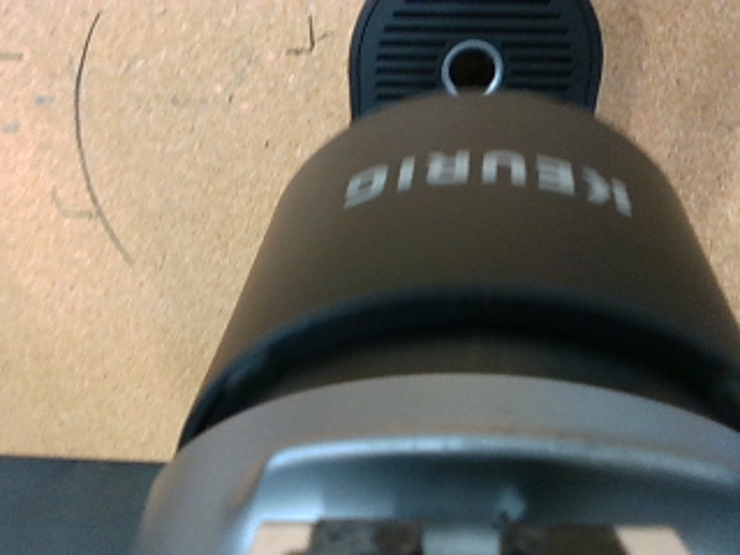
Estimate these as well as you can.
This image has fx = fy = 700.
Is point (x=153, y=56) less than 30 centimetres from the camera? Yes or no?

No

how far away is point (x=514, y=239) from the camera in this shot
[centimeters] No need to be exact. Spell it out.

Twelve centimetres

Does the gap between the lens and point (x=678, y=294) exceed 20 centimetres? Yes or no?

No

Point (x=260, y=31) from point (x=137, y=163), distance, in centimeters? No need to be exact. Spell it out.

Eleven centimetres

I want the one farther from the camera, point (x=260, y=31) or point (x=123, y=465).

Point (x=123, y=465)

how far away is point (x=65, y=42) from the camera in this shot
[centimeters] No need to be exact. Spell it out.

Thirty-eight centimetres

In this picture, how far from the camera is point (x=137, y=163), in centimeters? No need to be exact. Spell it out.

Forty-two centimetres

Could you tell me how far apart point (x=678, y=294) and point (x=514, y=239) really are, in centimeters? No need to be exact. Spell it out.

Three centimetres

